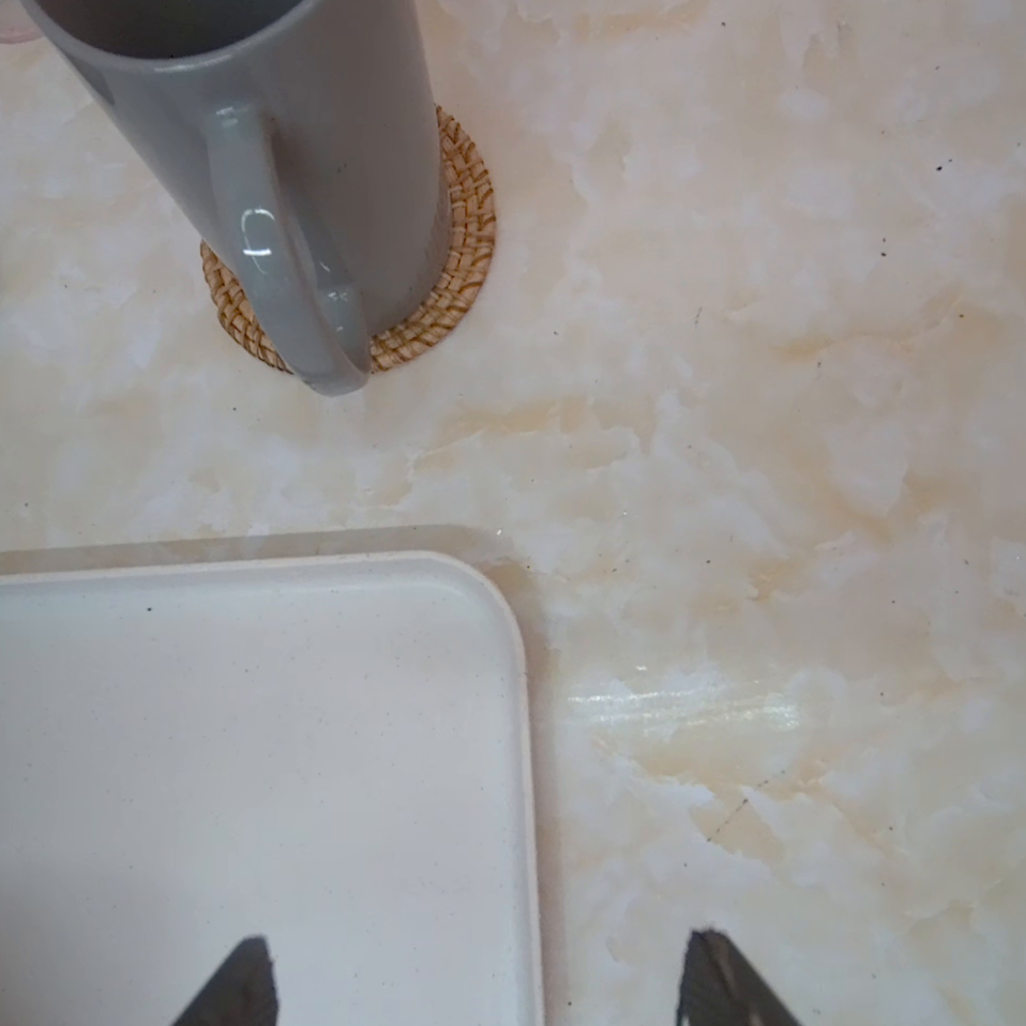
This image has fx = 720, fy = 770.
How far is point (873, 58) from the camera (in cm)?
25.4
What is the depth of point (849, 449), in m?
0.233
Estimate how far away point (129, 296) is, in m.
0.267
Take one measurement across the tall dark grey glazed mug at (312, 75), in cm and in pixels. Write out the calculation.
True size: about 7.0 cm
Edges: (164, 184), (413, 1)
Size in the image = sqrt((413 - 164)^2 + (184 - 1)^2) = 309 px
